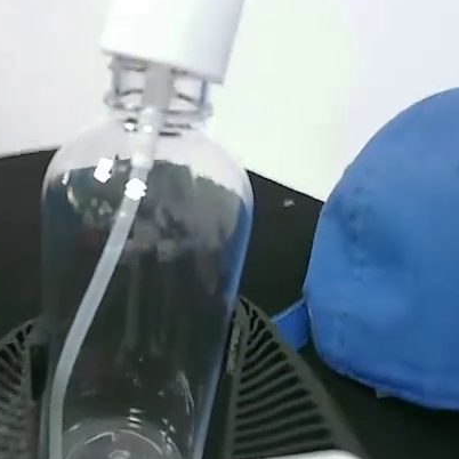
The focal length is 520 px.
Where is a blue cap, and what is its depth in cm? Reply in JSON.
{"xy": [429, 256], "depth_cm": 18.9}
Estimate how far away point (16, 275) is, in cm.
26.8
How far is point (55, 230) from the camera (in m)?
0.111
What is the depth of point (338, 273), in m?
0.217
